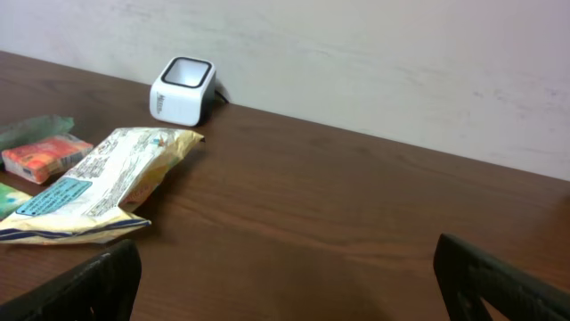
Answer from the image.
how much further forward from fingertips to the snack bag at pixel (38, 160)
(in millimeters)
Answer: 212 millimeters
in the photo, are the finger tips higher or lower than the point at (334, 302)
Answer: higher
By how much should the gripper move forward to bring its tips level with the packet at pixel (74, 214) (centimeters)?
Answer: 12.9 centimeters
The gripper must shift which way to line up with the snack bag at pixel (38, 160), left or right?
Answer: left
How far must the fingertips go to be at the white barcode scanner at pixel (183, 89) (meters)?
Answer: 0.449 meters
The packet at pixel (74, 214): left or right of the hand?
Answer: left
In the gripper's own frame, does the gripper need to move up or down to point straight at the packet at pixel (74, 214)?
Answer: down
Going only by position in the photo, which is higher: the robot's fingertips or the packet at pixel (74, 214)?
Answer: the packet at pixel (74, 214)
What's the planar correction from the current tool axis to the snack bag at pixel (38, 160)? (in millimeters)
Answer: left: 270 millimeters, down: 61 millimeters
